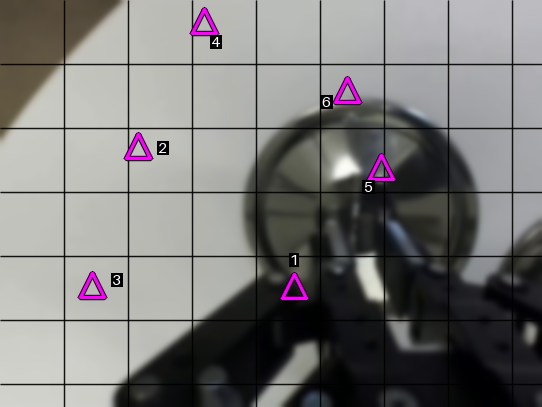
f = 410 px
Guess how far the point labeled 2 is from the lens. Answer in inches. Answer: 8
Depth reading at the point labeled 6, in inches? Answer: 7
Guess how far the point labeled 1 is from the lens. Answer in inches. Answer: 5
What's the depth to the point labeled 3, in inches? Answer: 9
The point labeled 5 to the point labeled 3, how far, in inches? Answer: 6
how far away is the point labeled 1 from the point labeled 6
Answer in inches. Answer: 4
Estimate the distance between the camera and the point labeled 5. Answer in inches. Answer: 7
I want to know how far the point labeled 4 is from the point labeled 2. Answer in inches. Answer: 3
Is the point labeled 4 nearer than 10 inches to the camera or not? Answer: Yes.
